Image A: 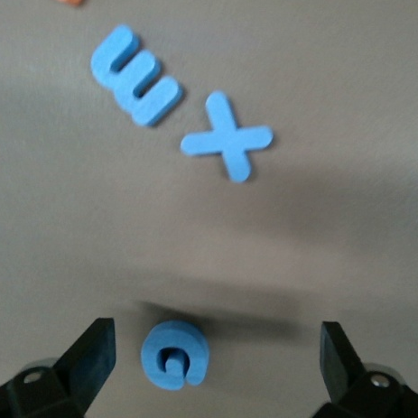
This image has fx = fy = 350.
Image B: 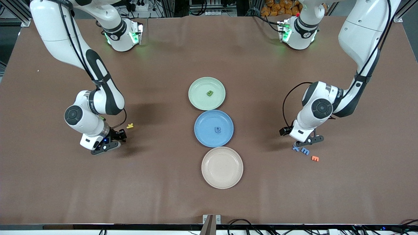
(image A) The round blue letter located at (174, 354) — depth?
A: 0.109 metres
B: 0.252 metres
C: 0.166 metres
C
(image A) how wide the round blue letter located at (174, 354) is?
0.032 metres.
